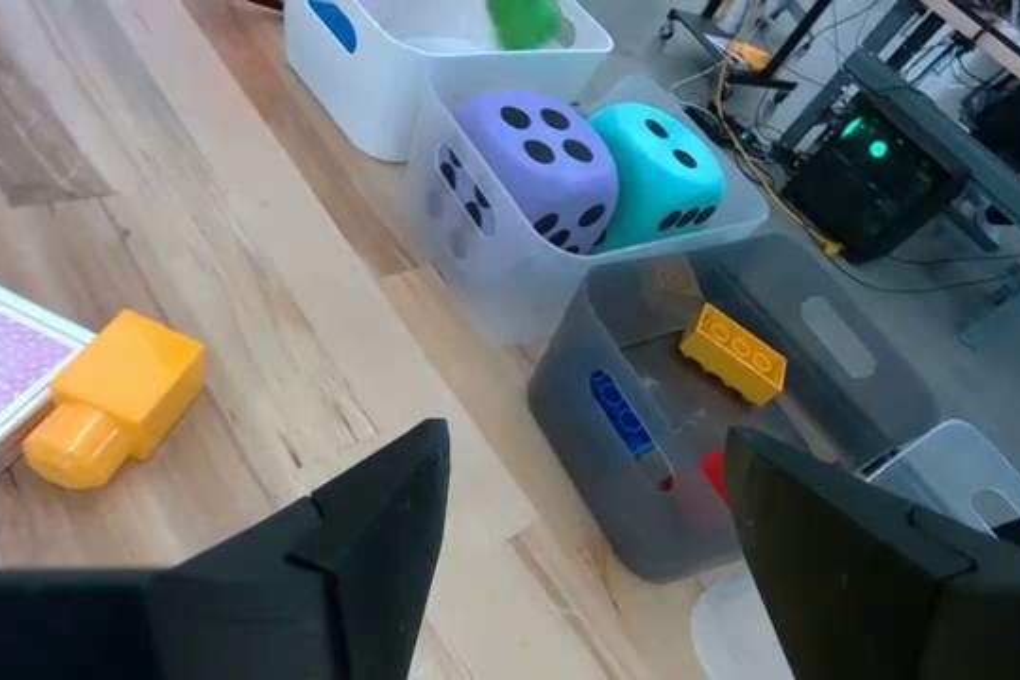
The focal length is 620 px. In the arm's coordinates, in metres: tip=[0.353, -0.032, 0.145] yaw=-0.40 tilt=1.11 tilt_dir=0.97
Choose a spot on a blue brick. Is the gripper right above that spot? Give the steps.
Blue brick: pixel (616, 410)
Going straight down, the gripper lands at: (387, 659)
Gap right in the image ≈ 0.070 m
Gap up in the image ≈ 0.091 m
Image right, in the arm's axes = (cos(yaw), sin(yaw)) = (cos(-0.40), sin(-0.40)) = (0.921, -0.389)
Image up, in the arm's axes = (-sin(yaw), cos(yaw)) = (0.389, 0.921)
Move = gap right × image right + gap up × image up = 0.070 × (0.921, -0.389) + 0.091 × (0.389, 0.921) = (0.100, 0.057) m
New position = tip + move = (0.353, -0.032) + (0.100, 0.057) = (0.453, 0.025) m
Length of the move = √(0.100² + 0.057²) = 0.115 m
Lined up (within 0.02 m)? 0.115 ≥ 0.02, so no
